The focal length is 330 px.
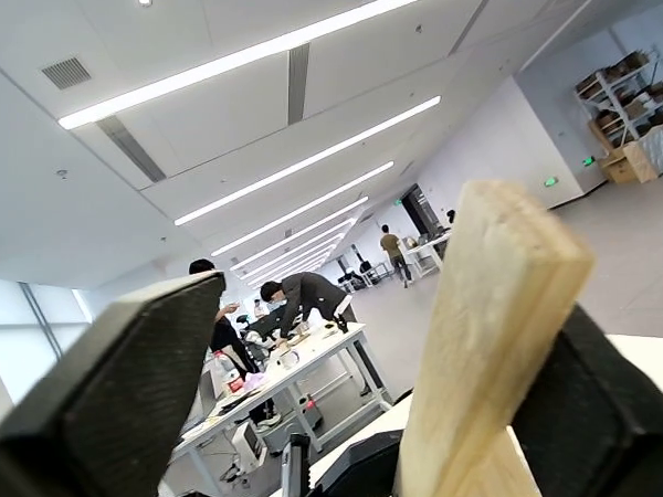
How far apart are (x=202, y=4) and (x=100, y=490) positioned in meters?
2.30

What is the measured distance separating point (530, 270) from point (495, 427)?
0.04 meters

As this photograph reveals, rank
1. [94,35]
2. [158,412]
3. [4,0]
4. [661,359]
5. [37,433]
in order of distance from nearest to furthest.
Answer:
[37,433]
[158,412]
[661,359]
[4,0]
[94,35]

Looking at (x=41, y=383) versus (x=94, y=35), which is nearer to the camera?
(x=41, y=383)

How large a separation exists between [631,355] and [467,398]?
23.31 inches

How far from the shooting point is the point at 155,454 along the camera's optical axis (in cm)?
6.7

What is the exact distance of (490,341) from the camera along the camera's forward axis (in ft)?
0.22

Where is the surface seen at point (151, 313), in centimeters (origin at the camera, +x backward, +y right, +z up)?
(-6.8, -3.6, -1.3)

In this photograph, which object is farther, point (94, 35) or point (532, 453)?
point (94, 35)

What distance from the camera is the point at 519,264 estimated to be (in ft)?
0.18

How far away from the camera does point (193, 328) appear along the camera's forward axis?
0.273ft

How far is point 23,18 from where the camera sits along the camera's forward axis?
1457mm

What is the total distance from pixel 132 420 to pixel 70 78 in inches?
93.04

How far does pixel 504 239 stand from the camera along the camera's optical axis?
0.06m

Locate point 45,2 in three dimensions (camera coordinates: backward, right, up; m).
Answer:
(-1.455, -1.207, 1.037)

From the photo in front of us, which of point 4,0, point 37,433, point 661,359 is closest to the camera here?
point 37,433

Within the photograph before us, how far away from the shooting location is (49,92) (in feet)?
5.90

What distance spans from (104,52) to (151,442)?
229.8cm

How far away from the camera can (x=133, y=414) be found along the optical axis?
61 millimetres

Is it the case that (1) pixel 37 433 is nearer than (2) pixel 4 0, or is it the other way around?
(1) pixel 37 433

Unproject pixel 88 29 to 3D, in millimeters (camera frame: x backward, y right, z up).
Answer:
(-1647, -1149, 1037)

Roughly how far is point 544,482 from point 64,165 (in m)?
2.95

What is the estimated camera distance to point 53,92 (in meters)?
1.81
